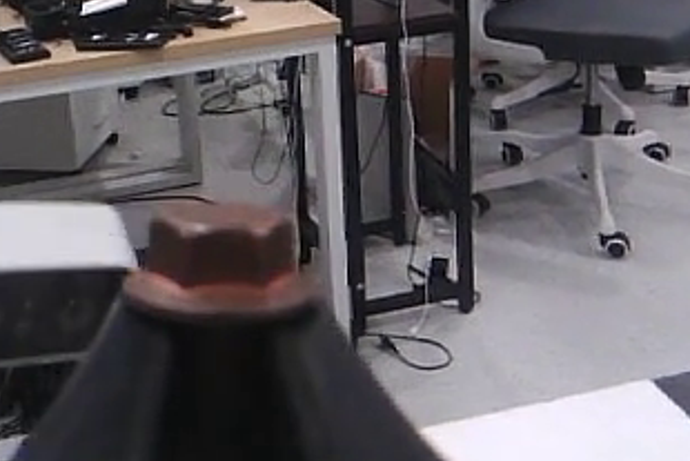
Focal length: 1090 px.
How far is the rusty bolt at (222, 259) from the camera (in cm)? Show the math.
True span ≈ 1.5 cm
Endpoints: (148, 259), (294, 259)
Span in pixels = 294 − 148 = 146 px
Depth = focal length × true span ÷ span in pixels = 1090 × 1.5 ÷ 146 = 11.2 cm
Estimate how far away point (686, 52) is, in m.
2.34
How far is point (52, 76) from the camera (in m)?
1.67
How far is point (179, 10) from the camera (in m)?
1.84
